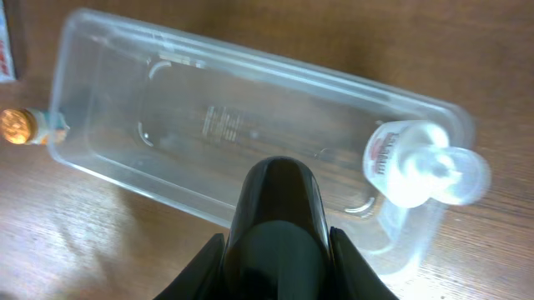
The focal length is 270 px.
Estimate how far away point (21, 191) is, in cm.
37.6
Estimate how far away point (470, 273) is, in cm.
27.3
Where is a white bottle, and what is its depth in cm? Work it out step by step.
Location: (418, 170)
Opposite edges: (426, 121), (426, 200)
Span in pixels = 200 - 121 = 79 px
Physical span ≈ 5.3 cm
Depth = focal length × physical span / span in pixels = 270 × 5.3 / 79 = 18.1 cm
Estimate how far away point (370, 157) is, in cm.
24.1
